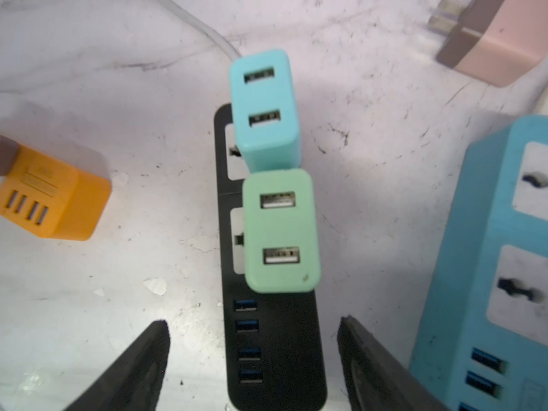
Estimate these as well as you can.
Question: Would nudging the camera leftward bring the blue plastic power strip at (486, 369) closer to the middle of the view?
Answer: no

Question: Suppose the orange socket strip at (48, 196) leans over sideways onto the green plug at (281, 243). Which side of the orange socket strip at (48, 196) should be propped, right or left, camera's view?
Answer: right

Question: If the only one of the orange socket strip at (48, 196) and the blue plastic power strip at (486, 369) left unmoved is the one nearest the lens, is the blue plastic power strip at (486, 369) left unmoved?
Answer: yes

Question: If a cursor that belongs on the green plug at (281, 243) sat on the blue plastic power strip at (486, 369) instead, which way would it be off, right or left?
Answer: right

